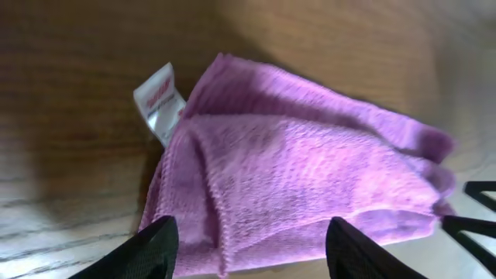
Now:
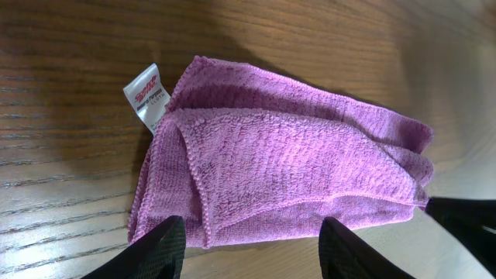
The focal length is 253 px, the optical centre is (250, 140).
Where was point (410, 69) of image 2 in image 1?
[431, 75]
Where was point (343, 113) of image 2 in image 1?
[365, 122]
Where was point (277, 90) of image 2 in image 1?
[299, 95]
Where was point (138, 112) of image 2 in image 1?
[148, 120]
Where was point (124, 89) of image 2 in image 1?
[134, 92]
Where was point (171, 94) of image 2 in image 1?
[187, 98]
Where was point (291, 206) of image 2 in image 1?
[311, 224]
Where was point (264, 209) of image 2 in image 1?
[283, 228]
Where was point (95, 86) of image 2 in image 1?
[100, 90]
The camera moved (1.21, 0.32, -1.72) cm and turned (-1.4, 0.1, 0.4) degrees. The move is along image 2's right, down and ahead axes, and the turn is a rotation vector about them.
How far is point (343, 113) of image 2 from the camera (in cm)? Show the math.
Same point in image 1: (365, 122)
Lens distortion: small
Without the rotation = (365, 122) rotated by (1.4, -0.1, -0.4) degrees = (365, 115)
Shift in x = 365 - 343 = 22 px
Pixels from centre = 365 - 250 = 115 px
Depth = (focal length × move right - pixels from centre × move ahead) / shift = (253 × 1.21 - 115 × (-1.72)) / 22 = (306.13 - (-197.8)) / 22 = 503.93 / 22 = 22.9 cm
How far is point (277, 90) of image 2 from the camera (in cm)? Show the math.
Same point in image 1: (299, 95)
Lens distortion: small
Without the rotation = (299, 95) rotated by (1.4, -0.1, -0.4) degrees = (298, 88)
Shift in x = 298 - 277 = 21 px
Pixels from centre = 298 - 250 = 48 px
Depth = (focal length × move right - pixels from centre × move ahead) / shift = (253 × 1.21 - 48 × (-1.72)) / 21 = (306.13 - (-82.56)) / 21 = 388.69 / 21 = 18.5 cm
